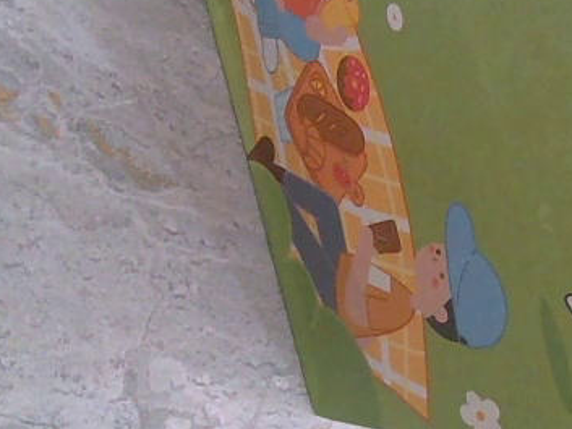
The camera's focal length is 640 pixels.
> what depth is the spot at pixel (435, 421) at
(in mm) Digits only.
170
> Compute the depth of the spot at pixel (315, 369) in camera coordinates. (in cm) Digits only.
22.1
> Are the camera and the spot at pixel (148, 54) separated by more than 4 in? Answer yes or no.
Yes
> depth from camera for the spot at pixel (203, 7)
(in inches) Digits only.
9.0
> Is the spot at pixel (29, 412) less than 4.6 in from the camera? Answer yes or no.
No
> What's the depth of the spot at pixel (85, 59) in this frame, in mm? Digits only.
208
